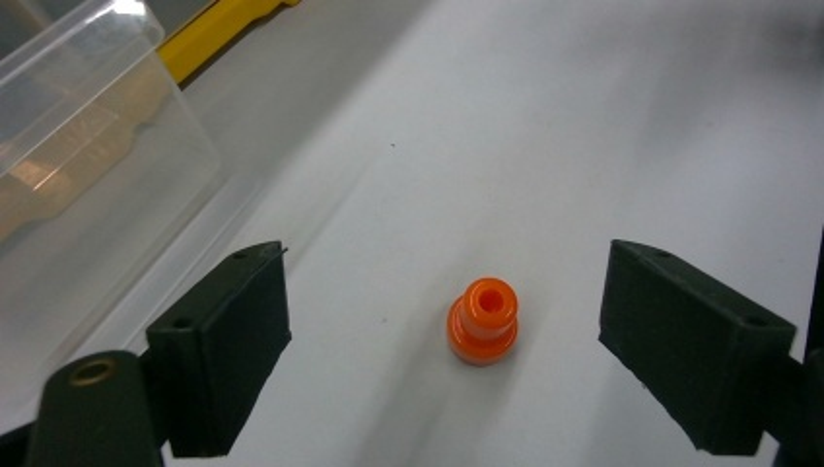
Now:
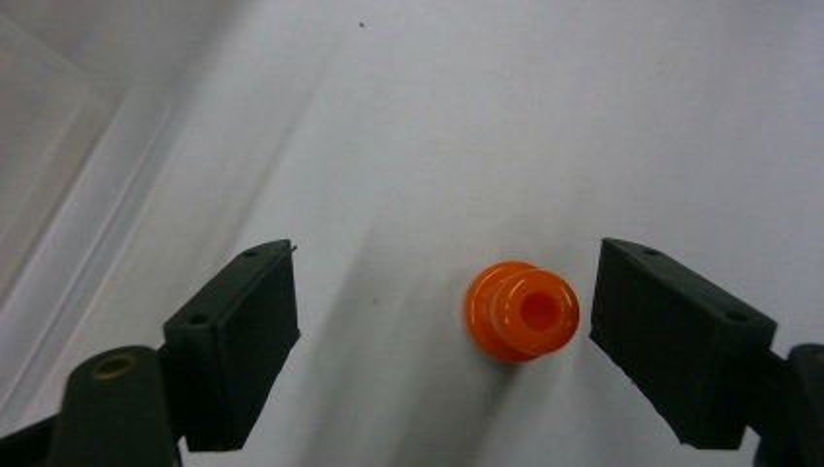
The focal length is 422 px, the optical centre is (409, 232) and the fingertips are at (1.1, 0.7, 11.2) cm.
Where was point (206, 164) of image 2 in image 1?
[278, 221]
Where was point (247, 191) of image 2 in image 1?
[303, 240]
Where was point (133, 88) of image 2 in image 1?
[238, 171]
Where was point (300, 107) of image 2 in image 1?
[346, 191]
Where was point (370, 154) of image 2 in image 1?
[390, 222]
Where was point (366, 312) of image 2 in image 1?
[376, 327]
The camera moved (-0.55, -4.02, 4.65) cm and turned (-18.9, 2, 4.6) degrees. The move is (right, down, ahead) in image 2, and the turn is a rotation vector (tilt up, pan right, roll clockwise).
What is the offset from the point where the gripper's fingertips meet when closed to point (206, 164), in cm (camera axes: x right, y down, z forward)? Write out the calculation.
Match in image 1: (278, 221)
Lens distortion: small
Without the rotation = (278, 221) rotated by (18.9, -2, -4.6) degrees = (246, 87)
Disparity in y = 87 − 164 = -77 px
Pixels from centre = 87 − 232 = -145 px
Depth = (focal length × move down − pixels from centre × move ahead) / disparity = (422 × (-4.02) − (-145) × 4.65) / (-77) = (-1696.44 − (-674.25)) / (-77) = -1022.19 / (-77) = 13.3 cm
Right of the camera = (x − centre x) × depth / focal length = (206 − 409) × 13.3 / 422 = -6.4 cm
Down from the camera = (y − centre y) × depth / focal length = (164 − 232) × 13.3 / 422 = -2.1 cm
From the fingertips = (right, down, depth) − fingertips = (-6.4, -2.1, 13.3) − (1.1, 0.7, 11.2) = (-7.5, -2.8, 2.1) cm
Is that point where the fingertips would close? no
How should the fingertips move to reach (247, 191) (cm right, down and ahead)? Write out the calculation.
Match in image 1: (303, 240)
Lens distortion: small
Without the rotation = (303, 240) rotated by (18.9, -2, -4.6) degrees = (277, 106)
Disparity in y = 106 − 191 = -85 px
Pixels from centre = 106 − 232 = -126 px
Depth = (focal length × move down − pixels from centre × move ahead) / disparity = (422 × (-4.02) − (-126) × 4.65) / (-85) = (-1696.44 − (-585.9)) / (-85) = -1110.54 / (-85) = 13.1 cm
Right of the camera = (x − centre x) × depth / focal length = (247 − 409) × 13.1 / 422 = -5.0 cm
Down from the camera = (y − centre y) × depth / focal length = (191 − 232) × 13.1 / 422 = -1.3 cm
From the fingertips = (right, down, depth) − fingertips = (-5.0, -1.3, 13.1) − (1.1, 0.7, 11.2) = (-6.1, -2.0, 1.9) cm
Is that point where the fingertips would close? no
